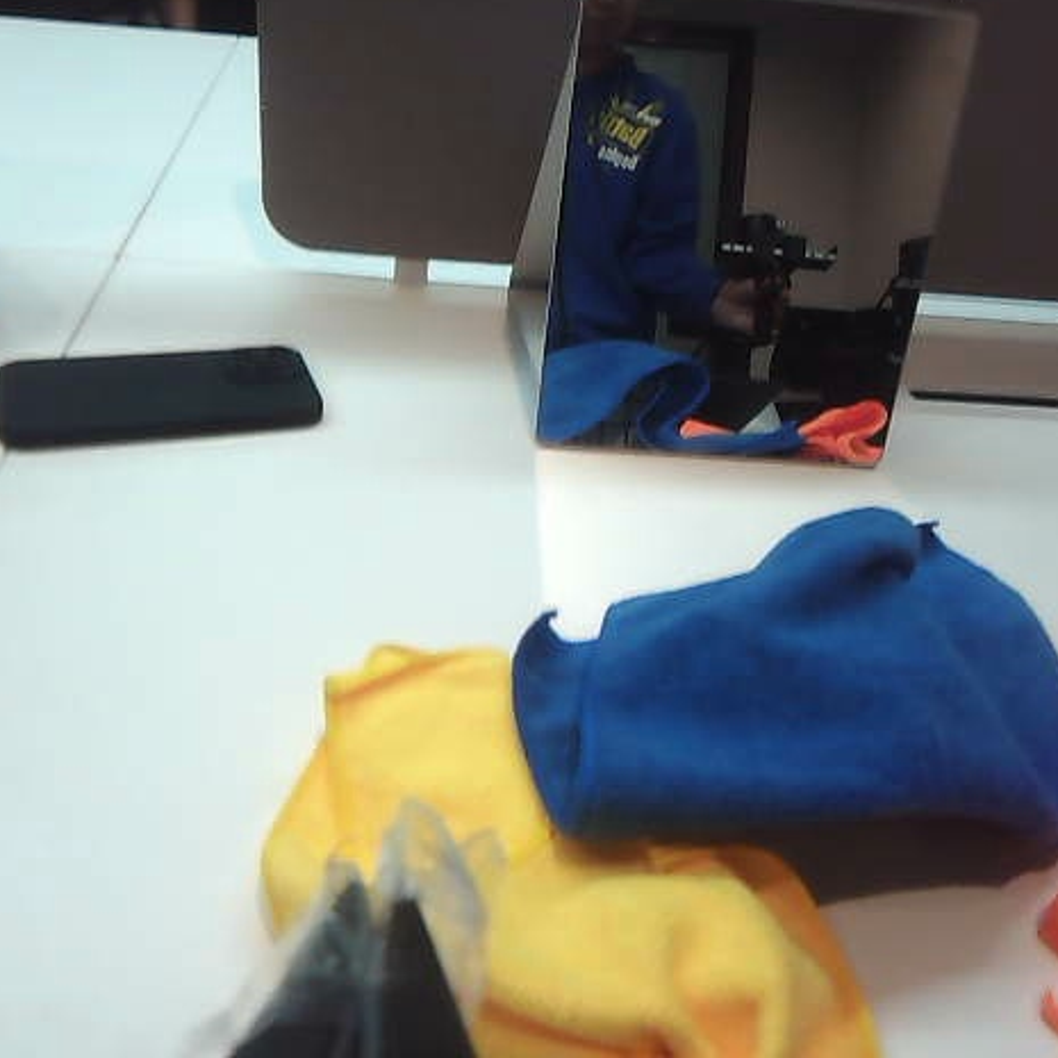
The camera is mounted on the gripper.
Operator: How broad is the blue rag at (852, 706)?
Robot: Roughly 11.3 centimeters.
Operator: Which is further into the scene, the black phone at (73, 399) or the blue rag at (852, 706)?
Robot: It's the black phone.
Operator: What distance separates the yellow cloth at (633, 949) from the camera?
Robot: Approximately 26.2 centimeters.
